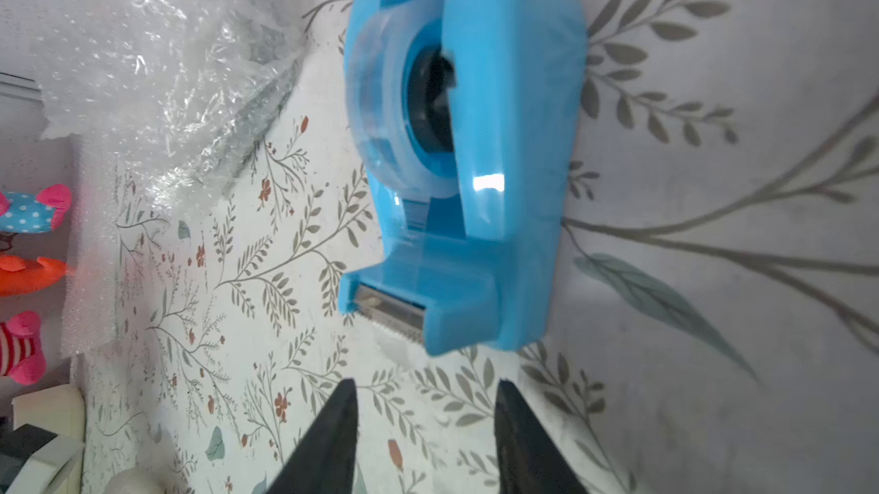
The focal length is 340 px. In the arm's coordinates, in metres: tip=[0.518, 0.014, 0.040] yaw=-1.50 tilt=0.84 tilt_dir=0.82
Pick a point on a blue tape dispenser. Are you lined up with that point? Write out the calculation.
Blue tape dispenser: at (459, 145)
Where the gripper would land if lowered vertically: (472, 376)
Error right in the picture ~ 0.019 m (measured in the arm's xy plane; from this camera angle, the point appears left of the landing spot)
Error up in the picture ~ 0.062 m
Picture right, in the arm's axes = (cos(yaw), sin(yaw)) = (cos(-1.50), sin(-1.50)) = (0.071, -0.997)
Picture up, in the arm's axes = (-sin(yaw), cos(yaw)) = (0.997, 0.071)
Move = error right * picture right + error up * picture up = 0.019 * (0.071, -0.997) + 0.062 * (0.997, 0.071) = (0.063, -0.015) m
Goal = tip + move = (0.518, 0.014) + (0.063, -0.015) = (0.581, -0.001) m
Distance to move = sqrt(0.063**2 + (-0.015)**2) = 0.065 m
Lined up (within 0.02 m)? 0.065 >= 0.02, so no
